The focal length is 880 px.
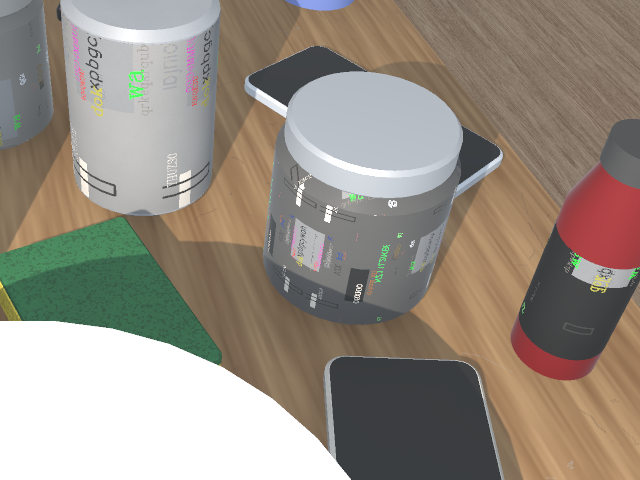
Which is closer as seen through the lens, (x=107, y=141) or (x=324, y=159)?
(x=324, y=159)

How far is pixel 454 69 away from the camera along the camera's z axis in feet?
7.546

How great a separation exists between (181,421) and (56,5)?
16.86 inches

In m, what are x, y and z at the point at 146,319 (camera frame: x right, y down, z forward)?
(-0.074, 0.034, 0.372)

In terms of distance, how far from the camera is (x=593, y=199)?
35.7cm

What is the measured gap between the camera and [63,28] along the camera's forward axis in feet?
1.336

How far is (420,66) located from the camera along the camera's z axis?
0.610 metres

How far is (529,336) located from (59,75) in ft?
1.080

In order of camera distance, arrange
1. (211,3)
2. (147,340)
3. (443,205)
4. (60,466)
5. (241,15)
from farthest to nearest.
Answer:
(241,15) > (211,3) > (443,205) > (60,466) > (147,340)

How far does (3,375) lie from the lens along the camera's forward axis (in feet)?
0.864

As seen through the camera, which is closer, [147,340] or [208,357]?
[147,340]

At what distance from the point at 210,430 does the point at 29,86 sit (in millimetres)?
275

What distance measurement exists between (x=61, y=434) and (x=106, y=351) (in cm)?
4.6

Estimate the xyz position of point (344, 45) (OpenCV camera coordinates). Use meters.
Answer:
(0.017, -0.137, 0.618)

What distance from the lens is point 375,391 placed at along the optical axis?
386mm

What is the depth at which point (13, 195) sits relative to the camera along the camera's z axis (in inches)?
18.17

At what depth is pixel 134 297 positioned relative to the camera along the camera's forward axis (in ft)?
1.248

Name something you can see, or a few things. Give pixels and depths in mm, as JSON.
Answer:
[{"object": "jar", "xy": [360, 196], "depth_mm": 370}]
